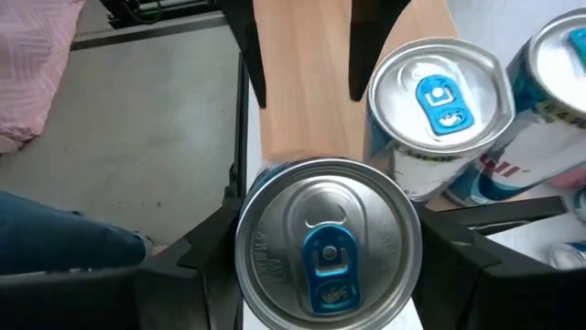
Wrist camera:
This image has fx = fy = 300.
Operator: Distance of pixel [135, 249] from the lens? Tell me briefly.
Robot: In camera coordinates, pixel [135, 249] has a depth of 108.7 cm.
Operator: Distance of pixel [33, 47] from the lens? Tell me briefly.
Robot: In camera coordinates, pixel [33, 47] has a depth of 161.3 cm.
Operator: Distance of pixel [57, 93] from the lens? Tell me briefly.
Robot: In camera coordinates, pixel [57, 93] has a depth of 169.8 cm.
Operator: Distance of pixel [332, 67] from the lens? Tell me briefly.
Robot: In camera coordinates, pixel [332, 67] has a depth of 28.7 cm.
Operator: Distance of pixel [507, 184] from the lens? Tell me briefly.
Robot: In camera coordinates, pixel [507, 184] has a depth of 16.0 cm.
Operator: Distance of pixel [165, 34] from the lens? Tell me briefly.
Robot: In camera coordinates, pixel [165, 34] has a depth of 169.8 cm.
